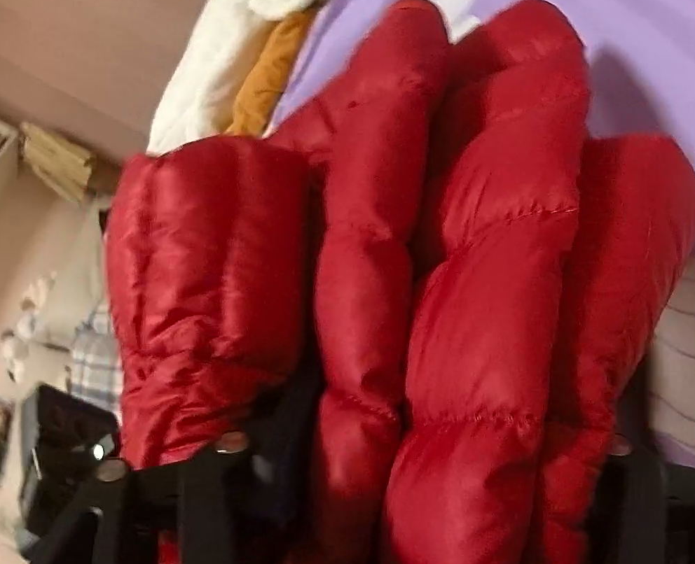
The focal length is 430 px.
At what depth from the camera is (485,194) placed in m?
0.082

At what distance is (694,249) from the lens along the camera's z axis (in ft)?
0.300

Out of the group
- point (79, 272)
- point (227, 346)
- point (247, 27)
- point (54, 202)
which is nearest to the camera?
point (227, 346)

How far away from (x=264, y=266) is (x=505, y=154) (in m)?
0.060

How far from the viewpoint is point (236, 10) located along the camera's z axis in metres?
0.523

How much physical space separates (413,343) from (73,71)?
5.983ft

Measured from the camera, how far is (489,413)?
0.213 ft

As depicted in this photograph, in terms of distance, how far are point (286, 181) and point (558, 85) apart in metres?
0.071

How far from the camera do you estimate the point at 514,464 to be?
0.195 ft

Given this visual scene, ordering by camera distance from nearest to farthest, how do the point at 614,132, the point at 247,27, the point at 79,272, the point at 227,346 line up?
the point at 227,346 → the point at 614,132 → the point at 247,27 → the point at 79,272

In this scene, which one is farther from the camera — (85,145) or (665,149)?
(85,145)

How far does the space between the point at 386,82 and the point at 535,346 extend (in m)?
0.070

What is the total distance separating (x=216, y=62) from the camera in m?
0.563

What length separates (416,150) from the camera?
92 mm

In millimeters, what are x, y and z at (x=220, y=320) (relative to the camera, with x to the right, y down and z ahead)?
(-30, 9, 98)

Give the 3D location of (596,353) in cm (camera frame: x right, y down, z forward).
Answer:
(4.7, 1.5, 7.2)

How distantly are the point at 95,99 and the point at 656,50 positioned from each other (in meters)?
1.831

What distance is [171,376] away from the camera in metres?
0.097

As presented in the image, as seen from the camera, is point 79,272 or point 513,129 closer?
point 513,129

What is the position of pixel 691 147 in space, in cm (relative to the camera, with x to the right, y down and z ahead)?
(10.6, -4.2, 9.8)

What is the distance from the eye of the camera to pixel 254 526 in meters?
0.072

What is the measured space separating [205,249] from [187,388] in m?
0.033

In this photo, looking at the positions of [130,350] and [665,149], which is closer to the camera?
[665,149]
